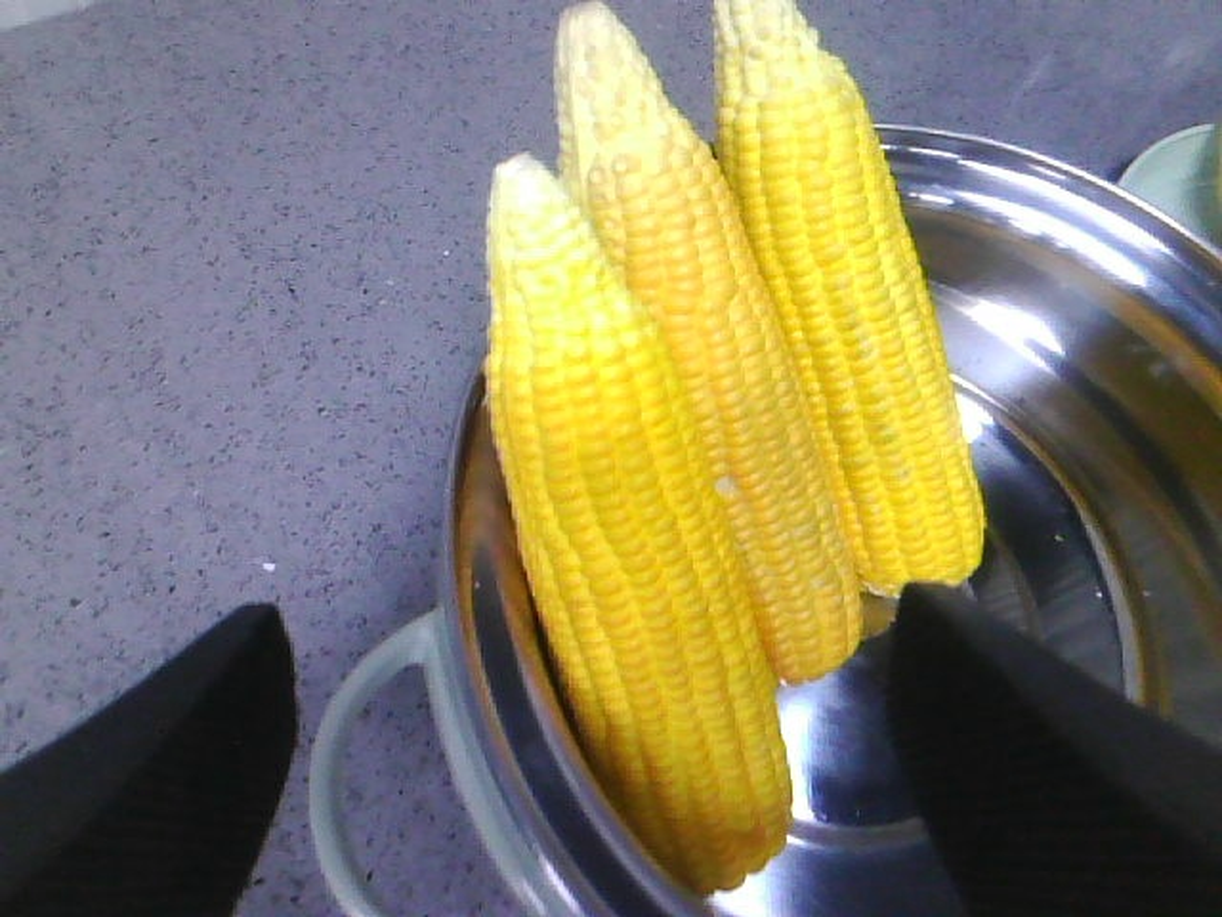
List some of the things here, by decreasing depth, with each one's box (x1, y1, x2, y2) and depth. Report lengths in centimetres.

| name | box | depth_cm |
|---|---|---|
| stainless steel bowl | [433, 128, 1222, 917] | 28.4 |
| yellow corn cob | [714, 0, 983, 594] | 23.0 |
| yellow corn cob | [556, 2, 861, 682] | 21.4 |
| yellow corn cob | [487, 157, 790, 894] | 20.3 |

